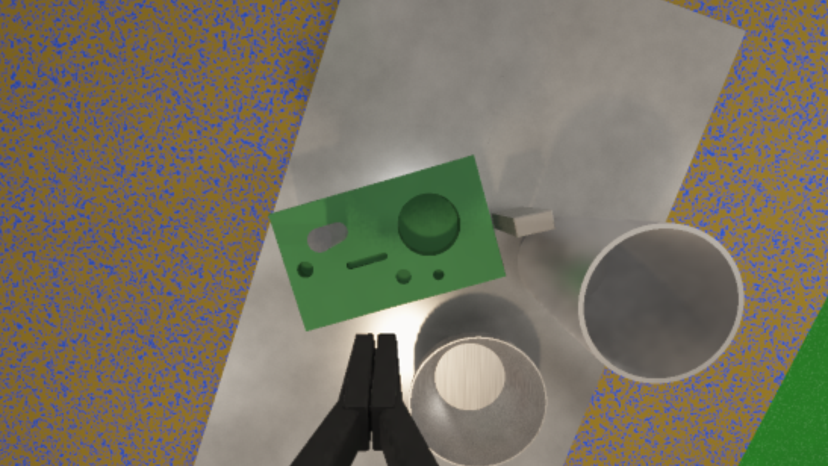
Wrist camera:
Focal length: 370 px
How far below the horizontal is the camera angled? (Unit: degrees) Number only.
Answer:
85
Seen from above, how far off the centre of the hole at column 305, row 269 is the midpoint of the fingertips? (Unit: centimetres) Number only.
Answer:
5.4
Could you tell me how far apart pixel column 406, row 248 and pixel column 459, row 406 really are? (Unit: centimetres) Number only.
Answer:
15.0
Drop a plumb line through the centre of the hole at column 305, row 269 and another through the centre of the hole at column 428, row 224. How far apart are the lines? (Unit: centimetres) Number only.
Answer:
7.9
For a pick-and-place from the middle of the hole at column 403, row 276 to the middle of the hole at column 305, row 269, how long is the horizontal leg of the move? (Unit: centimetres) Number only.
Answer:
5.9
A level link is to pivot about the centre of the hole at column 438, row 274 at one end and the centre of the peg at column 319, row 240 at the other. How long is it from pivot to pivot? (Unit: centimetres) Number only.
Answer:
6.5
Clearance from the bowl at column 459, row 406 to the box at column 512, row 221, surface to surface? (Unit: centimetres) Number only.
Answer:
7.0
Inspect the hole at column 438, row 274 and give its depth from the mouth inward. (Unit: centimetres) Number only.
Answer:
0.6
